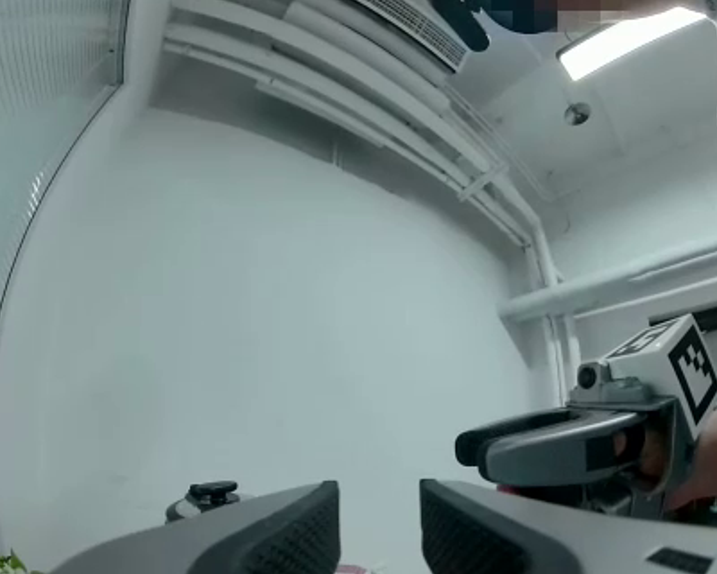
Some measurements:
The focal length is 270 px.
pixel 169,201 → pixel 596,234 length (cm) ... 288
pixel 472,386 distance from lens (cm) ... 162
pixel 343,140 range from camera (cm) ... 178
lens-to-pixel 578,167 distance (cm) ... 212
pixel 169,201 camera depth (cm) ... 103
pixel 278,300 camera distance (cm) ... 113
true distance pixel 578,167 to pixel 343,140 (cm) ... 217
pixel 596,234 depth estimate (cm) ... 186
